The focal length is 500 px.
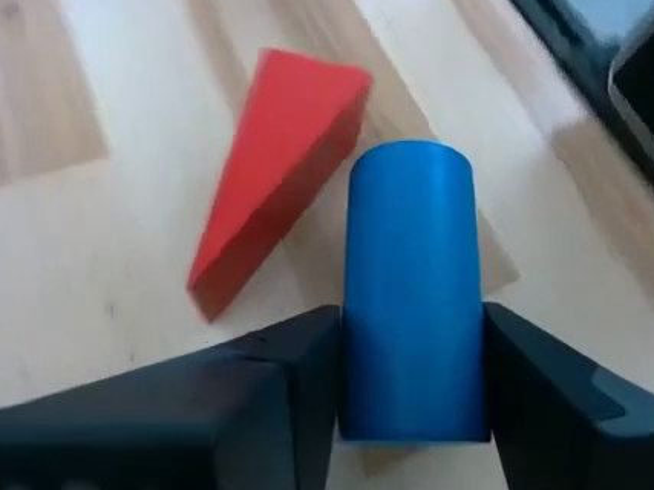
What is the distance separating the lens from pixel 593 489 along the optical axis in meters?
0.058

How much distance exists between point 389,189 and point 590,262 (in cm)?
7.2

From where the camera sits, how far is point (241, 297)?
0.124 meters

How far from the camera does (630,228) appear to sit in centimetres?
14.1

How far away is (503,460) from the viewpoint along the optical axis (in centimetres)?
8.7

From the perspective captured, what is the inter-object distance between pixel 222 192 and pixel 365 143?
5.8 cm

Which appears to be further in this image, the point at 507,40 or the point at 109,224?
the point at 507,40

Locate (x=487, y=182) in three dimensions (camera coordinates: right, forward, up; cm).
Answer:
(4.8, 14.4, 1.8)

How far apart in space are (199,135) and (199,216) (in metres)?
0.026

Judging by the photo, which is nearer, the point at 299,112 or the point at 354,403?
the point at 354,403

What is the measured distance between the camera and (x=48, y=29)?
0.154 m

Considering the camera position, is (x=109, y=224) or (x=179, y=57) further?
(x=179, y=57)

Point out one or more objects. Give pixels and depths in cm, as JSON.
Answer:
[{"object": "blue cylinder block", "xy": [412, 294], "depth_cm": 9.2}, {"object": "red wedge block", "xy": [274, 170], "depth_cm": 10.5}]

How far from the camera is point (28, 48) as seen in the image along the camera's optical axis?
151 mm

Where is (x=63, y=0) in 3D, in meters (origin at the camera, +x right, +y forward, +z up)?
(-0.082, 0.159, 0.076)

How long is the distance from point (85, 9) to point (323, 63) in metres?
0.091

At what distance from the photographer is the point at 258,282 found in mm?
126

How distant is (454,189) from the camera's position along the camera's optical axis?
0.103 metres
